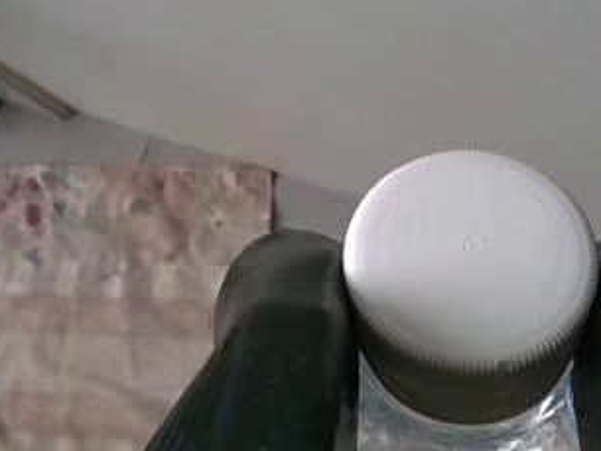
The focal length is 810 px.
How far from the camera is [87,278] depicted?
0.849 metres

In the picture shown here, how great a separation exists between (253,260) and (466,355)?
25 millimetres

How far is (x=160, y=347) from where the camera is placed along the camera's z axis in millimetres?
809

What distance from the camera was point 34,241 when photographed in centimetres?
87.8

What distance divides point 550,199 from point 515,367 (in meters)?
0.020

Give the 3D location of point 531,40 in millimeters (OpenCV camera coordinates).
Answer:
(86, -69, 289)

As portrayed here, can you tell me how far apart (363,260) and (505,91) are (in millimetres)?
286

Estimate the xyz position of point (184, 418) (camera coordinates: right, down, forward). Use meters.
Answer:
(-0.009, 0.015, 0.065)

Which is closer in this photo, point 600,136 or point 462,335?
point 462,335

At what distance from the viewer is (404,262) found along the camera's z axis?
83mm

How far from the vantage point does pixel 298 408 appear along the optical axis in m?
0.063

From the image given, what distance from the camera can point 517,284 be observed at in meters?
0.079

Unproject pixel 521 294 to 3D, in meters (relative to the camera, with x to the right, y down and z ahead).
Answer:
(0.022, 0.007, 0.078)

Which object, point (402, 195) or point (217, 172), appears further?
point (217, 172)

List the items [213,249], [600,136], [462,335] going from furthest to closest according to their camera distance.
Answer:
1. [213,249]
2. [600,136]
3. [462,335]

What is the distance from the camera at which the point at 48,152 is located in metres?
0.897

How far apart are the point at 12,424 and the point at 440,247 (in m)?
0.836

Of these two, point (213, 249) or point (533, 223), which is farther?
point (213, 249)

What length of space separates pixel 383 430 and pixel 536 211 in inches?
1.40

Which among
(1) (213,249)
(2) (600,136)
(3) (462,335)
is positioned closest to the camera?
(3) (462,335)

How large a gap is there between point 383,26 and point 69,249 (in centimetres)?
60.6

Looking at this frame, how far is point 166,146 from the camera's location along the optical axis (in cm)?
85.5

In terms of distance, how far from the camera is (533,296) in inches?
3.05
